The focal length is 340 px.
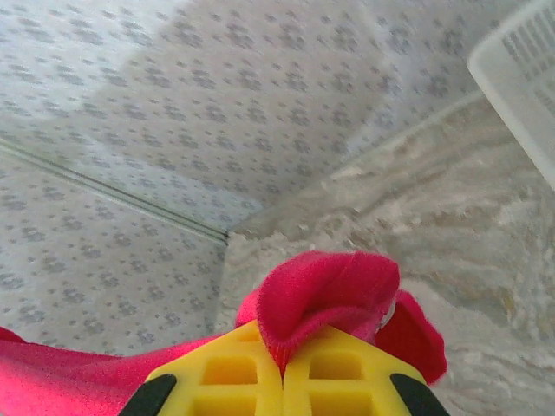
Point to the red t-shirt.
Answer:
(324, 290)

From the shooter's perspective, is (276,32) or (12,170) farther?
(12,170)

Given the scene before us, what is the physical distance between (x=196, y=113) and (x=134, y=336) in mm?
579

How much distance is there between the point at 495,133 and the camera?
0.53m

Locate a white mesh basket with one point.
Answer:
(525, 78)

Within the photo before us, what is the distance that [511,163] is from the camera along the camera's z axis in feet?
1.62

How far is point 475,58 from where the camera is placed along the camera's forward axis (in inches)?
19.25

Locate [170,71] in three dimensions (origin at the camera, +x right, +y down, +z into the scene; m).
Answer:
(-0.200, -0.253, 0.621)

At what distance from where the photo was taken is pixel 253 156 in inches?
31.89

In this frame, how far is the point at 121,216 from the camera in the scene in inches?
37.34

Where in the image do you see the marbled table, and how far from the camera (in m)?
(467, 217), 0.513 m

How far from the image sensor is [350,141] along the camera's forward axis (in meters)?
0.75

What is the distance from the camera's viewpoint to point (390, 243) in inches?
23.71

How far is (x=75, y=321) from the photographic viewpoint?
30.72 inches

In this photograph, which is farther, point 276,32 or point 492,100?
point 276,32

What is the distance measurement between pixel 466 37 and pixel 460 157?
0.19 metres

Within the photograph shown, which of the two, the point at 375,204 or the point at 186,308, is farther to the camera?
the point at 186,308

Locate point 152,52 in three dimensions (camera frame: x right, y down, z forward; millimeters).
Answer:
(-222, -274, 590)

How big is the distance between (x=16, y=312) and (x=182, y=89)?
0.59 m

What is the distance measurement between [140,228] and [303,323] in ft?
3.22
